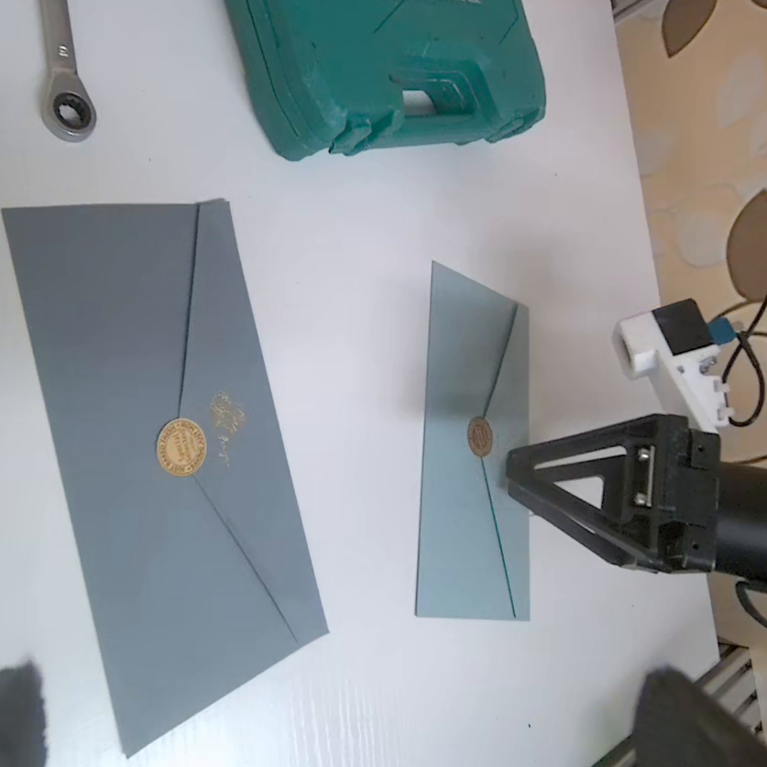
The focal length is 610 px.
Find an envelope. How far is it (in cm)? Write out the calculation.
Position in the image: (133, 280)
Edge pixels: (62, 483), (281, 434)
Size in the image = sqrt((281 - 62)^2 + (483 - 434)^2) = 224 px
True size: about 10.7 cm
Distance from the camera = focal length * true size / size in the image = 610 * 10.7 / 224 = 29.1 cm
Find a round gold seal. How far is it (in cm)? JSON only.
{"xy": [181, 444], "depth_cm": 29.0}
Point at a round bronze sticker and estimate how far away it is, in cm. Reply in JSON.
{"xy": [481, 437], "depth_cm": 43.0}
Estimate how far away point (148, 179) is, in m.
0.302
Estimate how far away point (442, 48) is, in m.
0.388
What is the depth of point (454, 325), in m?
0.431
